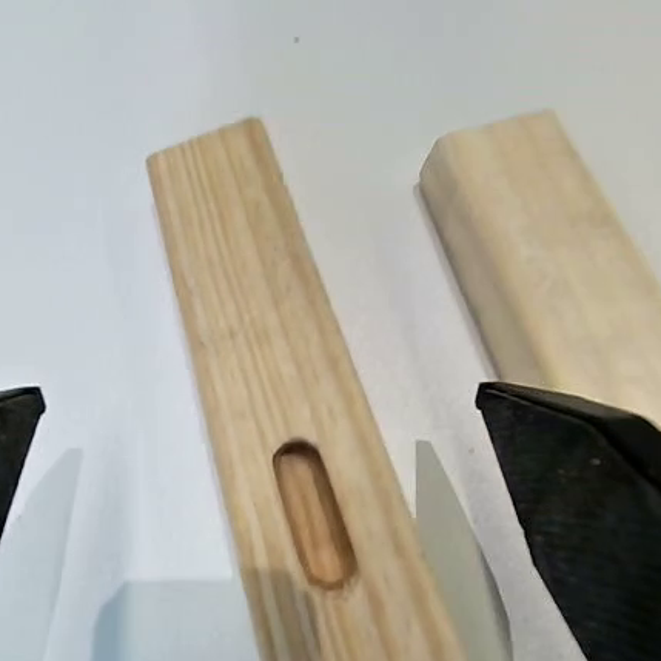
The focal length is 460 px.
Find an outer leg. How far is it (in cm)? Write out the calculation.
Position in the image: (298, 495)
Opposite edges: (221, 479), (376, 425)
Span in pixels = sqrt((376 - 221)^2 + (479 - 425)^2) = 164 px
True span: about 3.9 cm
Depth = focal length * true span / span in pixels = 460 * 3.9 / 164 = 10.9 cm
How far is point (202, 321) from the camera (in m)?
0.126
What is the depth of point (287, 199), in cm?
13.8
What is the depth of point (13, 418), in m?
0.088
